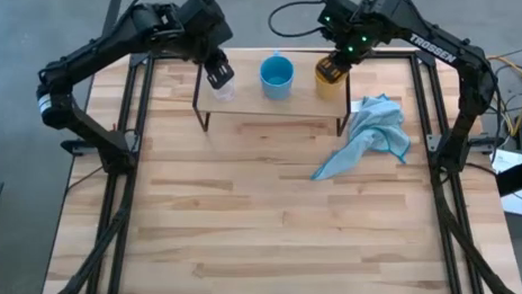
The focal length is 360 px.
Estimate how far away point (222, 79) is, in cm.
74.6
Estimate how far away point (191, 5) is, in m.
0.639
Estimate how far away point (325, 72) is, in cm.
79.7
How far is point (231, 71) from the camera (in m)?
0.743
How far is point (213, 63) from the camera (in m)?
0.763
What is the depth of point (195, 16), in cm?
65.1
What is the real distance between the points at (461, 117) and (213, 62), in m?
0.555
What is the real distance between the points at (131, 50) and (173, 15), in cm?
9.9
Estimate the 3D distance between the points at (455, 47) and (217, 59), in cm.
46.5
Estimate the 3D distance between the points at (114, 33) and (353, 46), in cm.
47.2
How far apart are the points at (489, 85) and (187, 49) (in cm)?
59.3
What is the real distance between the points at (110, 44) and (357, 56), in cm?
50.2
